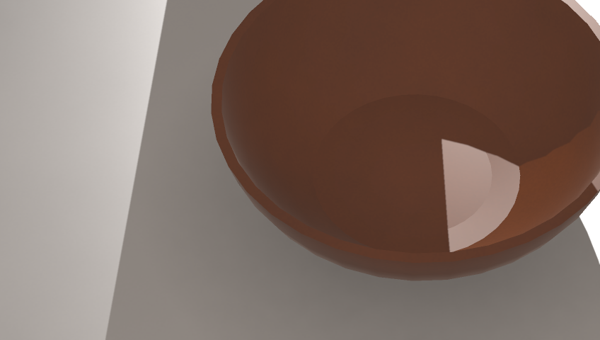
[request] What depth would a depth sensor at the camera report for the spot at pixel (x=136, y=108)?
[reply] 45.2cm.
[request] How far from the spot at pixel (x=589, y=1) is the bowl at (x=414, y=127)?
[reply] 8.4cm.
[request] Tell me how far it is between the spot at pixel (x=372, y=37) and the spot at pixel (x=417, y=47).
[reply] 1.4cm.
